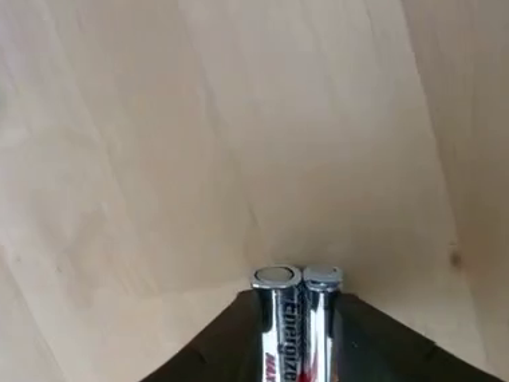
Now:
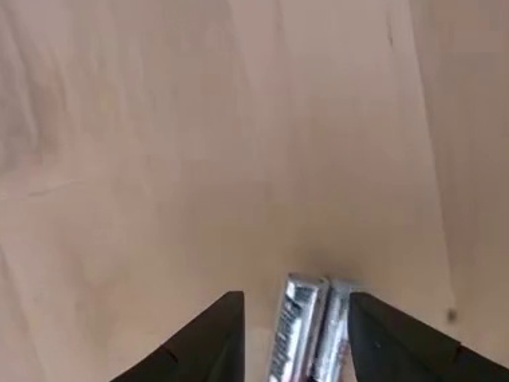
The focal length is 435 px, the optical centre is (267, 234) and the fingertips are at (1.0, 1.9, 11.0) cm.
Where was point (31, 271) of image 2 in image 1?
[10, 231]
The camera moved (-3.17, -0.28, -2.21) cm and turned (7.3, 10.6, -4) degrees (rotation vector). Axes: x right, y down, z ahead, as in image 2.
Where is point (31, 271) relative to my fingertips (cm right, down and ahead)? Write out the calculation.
Match in image 1: (10, 231)
Lens distortion: small
Without the rotation = (10, 231) rotated by (-7.3, -10.6, 4) degrees = (-116, 267)
Parallax in x = -116 − 31 = -147 px
Pixels from centre = -116 − 267 = -383 px
Depth = (focal length × move right − pixels from centre × move ahead) / parallax = (435 × (-3.17) − (-383) × (-2.21)) / (-147) = (-1378.95 − 846.43) / (-147) = -2225.38 / (-147) = 15.1 cm
Right of the camera = (x − centre x) × depth / focal length = (31 − 267) × 15.1 / 435 = -8.2 cm
Down from the camera = (y − centre y) × depth / focal length = (271 − 234) × 15.1 / 435 = 1.3 cm
Offset = (right, down, depth) − fingertips = (-8.2, 1.3, 15.1) − (1.0, 1.9, 11.0) = (-9.2, -0.6, 4.1) cm
Between the fingers? no
